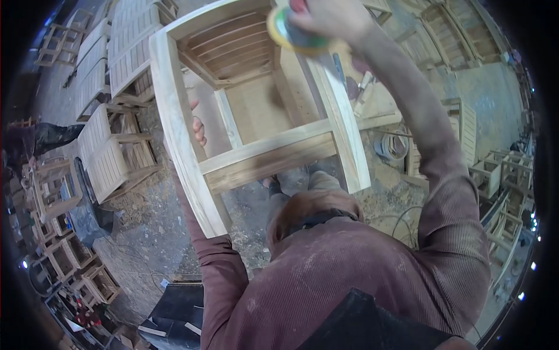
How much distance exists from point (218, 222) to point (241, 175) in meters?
0.089

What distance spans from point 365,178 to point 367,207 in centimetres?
119.5

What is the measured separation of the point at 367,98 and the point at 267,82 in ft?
1.461

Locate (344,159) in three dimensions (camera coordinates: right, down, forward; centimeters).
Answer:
(11.1, -2.7, 26.7)

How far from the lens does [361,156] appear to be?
26.7 centimetres

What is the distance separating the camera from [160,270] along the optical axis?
59.03 inches

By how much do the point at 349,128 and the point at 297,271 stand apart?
22.0cm

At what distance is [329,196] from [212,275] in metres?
0.308

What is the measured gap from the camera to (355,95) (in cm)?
70.4

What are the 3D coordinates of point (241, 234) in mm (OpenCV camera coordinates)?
(-260, 454, 1351)

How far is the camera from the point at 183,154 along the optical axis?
264mm

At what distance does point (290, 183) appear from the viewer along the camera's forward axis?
1.255 m

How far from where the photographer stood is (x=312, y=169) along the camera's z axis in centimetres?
106.8

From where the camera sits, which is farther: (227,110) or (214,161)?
(227,110)

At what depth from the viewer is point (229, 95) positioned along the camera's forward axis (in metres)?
0.724

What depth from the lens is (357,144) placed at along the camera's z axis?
26.4 centimetres

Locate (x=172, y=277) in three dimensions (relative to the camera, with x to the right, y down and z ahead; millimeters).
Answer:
(-1084, 1072, 1475)

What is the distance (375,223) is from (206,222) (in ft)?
4.729

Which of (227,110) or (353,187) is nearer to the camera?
(353,187)

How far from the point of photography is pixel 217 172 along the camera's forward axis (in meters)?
0.280
